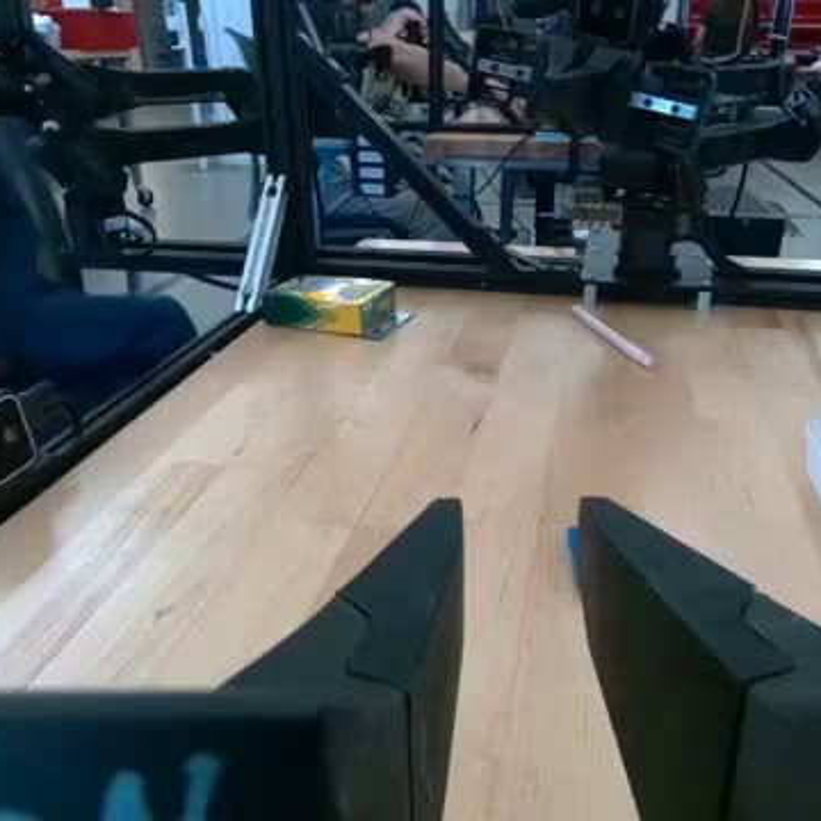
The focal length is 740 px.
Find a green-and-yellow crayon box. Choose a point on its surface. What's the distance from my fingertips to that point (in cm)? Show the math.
Where the fingertips would meet: pixel (532, 532), depth ~ 10.9 cm
Green-and-yellow crayon box: pixel (318, 304), depth ~ 64.9 cm
Forward = object depth - fingertip depth = 64.9 - 10.9 = 54.0 cm
Right of the fingertips ~ -13.7 cm
Down from the fingertips ~ -11.0 cm
Total distance = sqrt(forward**2 + right**2 + down**2) = sqrt(54.0**2 + (-13.7)**2 + (-11.0)**2) = 56.8 cm
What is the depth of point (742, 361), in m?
0.584
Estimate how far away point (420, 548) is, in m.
0.085
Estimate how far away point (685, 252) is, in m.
0.750
